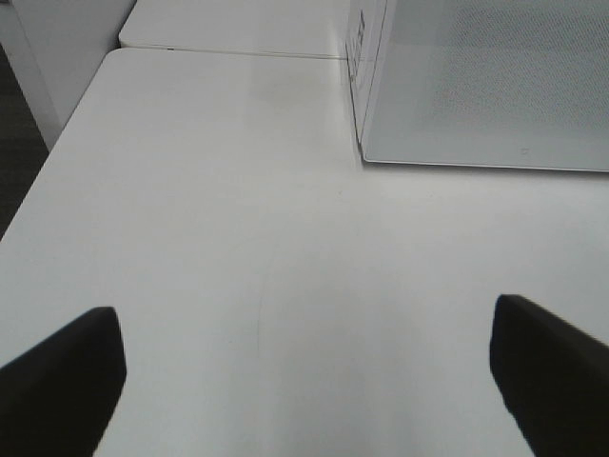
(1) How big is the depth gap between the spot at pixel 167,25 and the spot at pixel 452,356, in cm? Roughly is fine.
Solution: Approximately 34 centimeters
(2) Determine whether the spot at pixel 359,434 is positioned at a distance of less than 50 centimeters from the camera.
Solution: Yes
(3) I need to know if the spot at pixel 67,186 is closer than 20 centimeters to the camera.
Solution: No
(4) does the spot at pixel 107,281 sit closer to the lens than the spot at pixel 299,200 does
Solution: Yes
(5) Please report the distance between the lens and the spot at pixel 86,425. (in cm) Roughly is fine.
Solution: Approximately 10 centimeters
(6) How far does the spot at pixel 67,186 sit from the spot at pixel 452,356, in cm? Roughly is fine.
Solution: Approximately 40 centimeters
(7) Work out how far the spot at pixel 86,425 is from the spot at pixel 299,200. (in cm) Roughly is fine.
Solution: Approximately 39 centimeters
